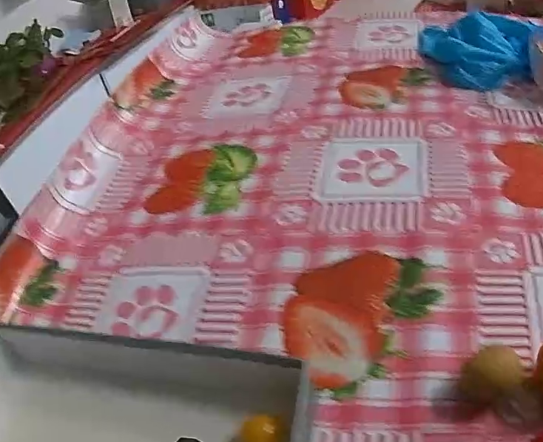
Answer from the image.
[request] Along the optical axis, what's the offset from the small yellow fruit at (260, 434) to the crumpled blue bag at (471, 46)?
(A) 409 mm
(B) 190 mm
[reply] B
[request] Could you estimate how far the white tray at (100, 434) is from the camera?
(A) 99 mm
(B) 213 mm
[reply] B
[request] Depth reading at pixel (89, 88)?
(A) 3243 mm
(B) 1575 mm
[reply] B
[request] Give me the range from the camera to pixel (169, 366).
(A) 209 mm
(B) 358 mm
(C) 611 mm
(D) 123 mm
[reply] A
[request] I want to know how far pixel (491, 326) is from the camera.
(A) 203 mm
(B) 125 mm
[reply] A
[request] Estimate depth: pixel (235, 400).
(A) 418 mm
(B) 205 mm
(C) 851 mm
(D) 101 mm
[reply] B
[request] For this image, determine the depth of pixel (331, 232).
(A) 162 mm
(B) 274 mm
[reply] B
